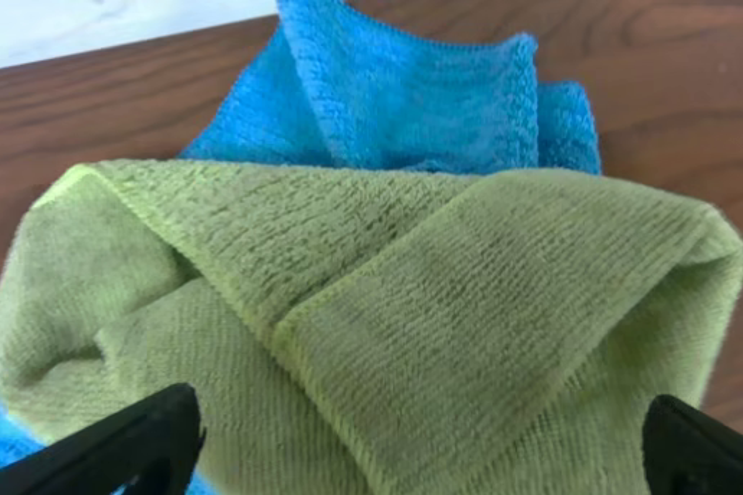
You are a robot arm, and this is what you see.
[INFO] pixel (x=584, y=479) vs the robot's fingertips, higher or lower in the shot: lower
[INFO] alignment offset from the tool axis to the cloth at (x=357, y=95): 2.5 cm left, 5.3 cm up
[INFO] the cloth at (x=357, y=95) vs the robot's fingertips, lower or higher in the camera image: higher
